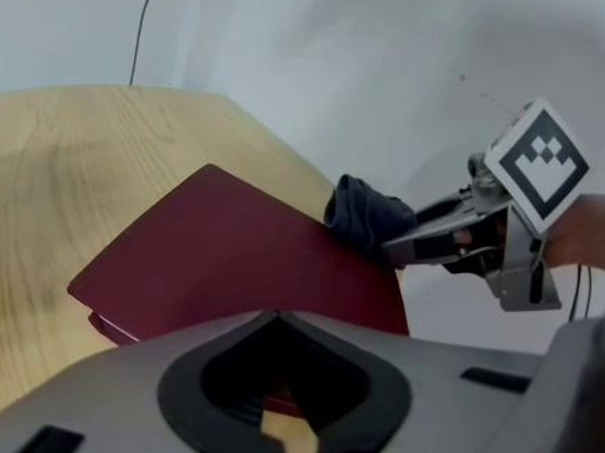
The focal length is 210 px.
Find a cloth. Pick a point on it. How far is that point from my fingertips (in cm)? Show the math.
Where the fingertips would meet: at (289, 303), depth: about 11.0 cm
Cloth: at (365, 217), depth: about 17.5 cm
Forward = object depth - fingertip depth = 17.5 - 11.0 = 6.5 cm
Right of the fingertips: about 7.1 cm
Down from the fingertips: about -4.5 cm
Total distance = sqrt(forward^2 + right^2 + down^2) = sqrt(6.5^2 + 7.1^2 + (-4.5)^2) = 10.6 cm
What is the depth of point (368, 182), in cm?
36.4
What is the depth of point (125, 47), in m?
0.386
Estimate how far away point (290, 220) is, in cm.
18.1
